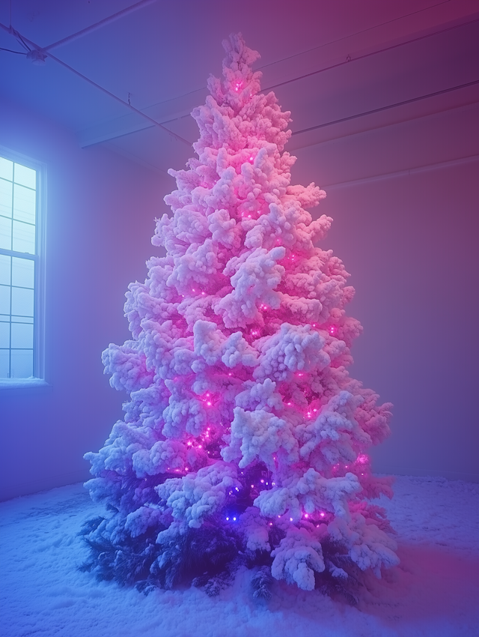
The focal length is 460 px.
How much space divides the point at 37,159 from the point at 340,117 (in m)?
3.12

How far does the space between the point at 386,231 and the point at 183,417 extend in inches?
162

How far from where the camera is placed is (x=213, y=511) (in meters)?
2.42

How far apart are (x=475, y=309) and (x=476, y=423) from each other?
1295 mm

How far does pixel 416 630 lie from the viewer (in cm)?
221

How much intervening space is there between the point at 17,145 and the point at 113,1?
194 cm

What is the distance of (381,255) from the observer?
18.9 feet

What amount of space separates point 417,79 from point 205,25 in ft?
6.17

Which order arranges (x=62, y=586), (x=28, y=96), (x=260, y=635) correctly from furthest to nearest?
(x=28, y=96), (x=62, y=586), (x=260, y=635)

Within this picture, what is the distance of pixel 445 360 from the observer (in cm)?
538

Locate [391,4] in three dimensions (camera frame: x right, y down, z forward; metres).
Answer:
(1.05, -2.18, 3.18)

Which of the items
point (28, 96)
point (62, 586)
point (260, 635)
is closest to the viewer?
point (260, 635)

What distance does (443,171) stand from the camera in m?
5.45

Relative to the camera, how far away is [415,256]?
5.58 m

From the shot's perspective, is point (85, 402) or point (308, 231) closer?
point (308, 231)

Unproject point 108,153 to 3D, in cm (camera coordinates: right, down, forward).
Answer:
(-155, -195, 541)

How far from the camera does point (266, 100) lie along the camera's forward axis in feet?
10.3

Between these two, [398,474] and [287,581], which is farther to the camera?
[398,474]

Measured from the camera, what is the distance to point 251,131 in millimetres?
3000

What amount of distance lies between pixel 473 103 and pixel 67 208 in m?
4.19

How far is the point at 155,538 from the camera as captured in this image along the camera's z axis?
2811 millimetres

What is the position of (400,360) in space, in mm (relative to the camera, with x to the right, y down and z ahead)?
(1965, 509, 5598)
